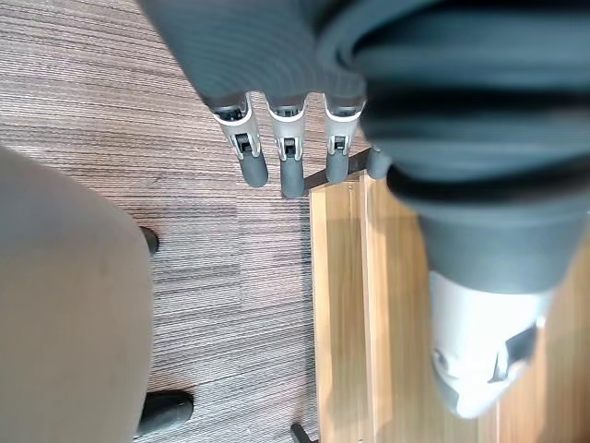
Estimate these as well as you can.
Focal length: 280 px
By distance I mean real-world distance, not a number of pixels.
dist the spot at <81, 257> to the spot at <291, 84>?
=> roughly 147 mm
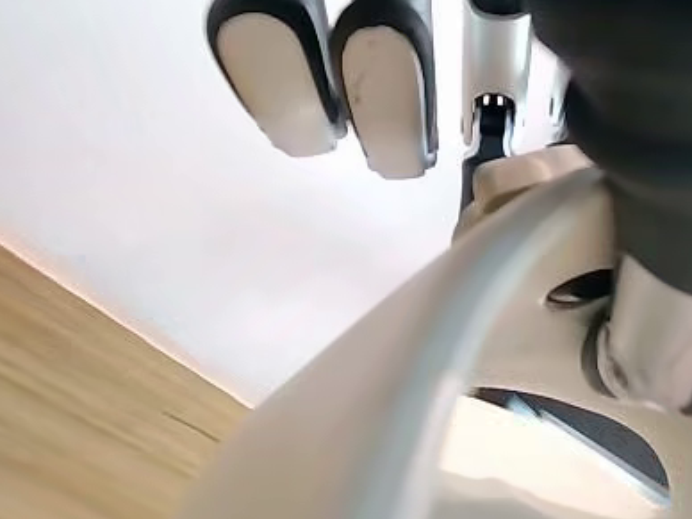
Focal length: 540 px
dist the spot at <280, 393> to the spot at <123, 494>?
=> roughly 92 mm
